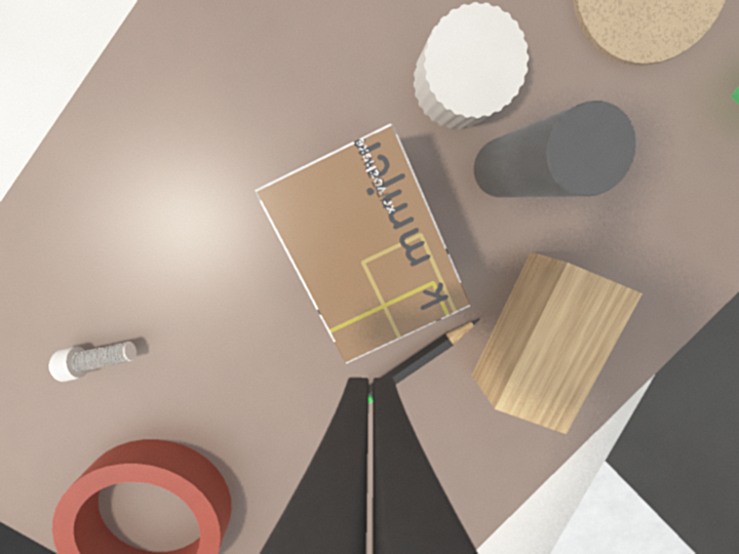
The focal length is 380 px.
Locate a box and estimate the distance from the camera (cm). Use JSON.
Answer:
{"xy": [364, 243], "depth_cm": 17.5}

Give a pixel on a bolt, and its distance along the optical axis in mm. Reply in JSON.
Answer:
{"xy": [85, 360], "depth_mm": 224}

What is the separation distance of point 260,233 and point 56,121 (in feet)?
0.405

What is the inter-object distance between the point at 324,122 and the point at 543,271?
0.150 m

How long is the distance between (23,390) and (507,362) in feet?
0.976

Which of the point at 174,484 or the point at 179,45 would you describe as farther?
the point at 174,484

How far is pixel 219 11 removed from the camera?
0.204 metres

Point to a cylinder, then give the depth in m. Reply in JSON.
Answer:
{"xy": [560, 155], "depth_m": 0.143}

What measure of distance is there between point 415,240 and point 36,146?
218 mm

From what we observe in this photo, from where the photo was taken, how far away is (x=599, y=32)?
21.2 centimetres

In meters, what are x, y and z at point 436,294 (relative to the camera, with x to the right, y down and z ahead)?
(0.032, 0.009, 0.181)

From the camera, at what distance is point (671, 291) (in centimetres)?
25.0

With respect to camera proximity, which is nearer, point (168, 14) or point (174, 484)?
point (168, 14)

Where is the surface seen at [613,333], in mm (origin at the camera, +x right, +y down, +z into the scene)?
(133, 31, 208)

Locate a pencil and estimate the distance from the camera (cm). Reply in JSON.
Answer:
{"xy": [425, 355], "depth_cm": 23.9}

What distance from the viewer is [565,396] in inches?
8.44

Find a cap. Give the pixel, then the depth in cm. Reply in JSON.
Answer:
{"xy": [470, 66], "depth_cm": 18.7}

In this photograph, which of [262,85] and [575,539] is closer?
[262,85]

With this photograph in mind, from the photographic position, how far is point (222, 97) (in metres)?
0.213

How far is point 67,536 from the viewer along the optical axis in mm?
235

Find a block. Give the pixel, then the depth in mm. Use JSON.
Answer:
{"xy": [552, 341], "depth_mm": 207}

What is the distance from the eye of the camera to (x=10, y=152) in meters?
0.214

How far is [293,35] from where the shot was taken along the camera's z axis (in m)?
0.208
